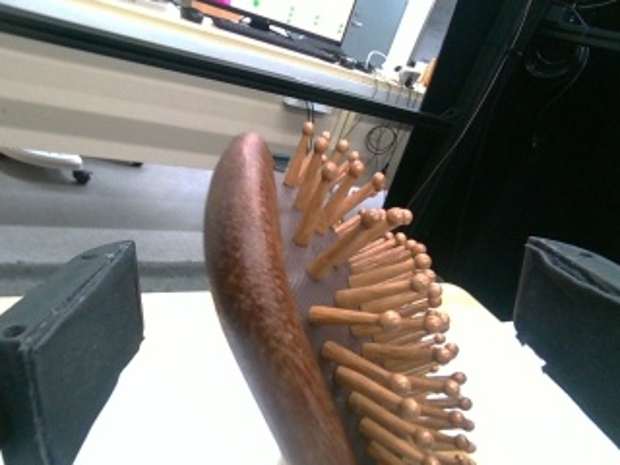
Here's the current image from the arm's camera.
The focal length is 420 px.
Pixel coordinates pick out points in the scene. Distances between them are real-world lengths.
distance from point <340, 113> to point <539, 183> ... 0.66 m
farther from lens, point <409, 51> or point <340, 37> ... point <409, 51>
point <409, 51> ↔ point <425, 165> distance ... 4.04 m
depth at point <440, 221> ... 1.42 m
closest to lens, point <340, 113> or point <508, 70> ... point <508, 70>
viewer distance to point <539, 183> ... 1.30 m
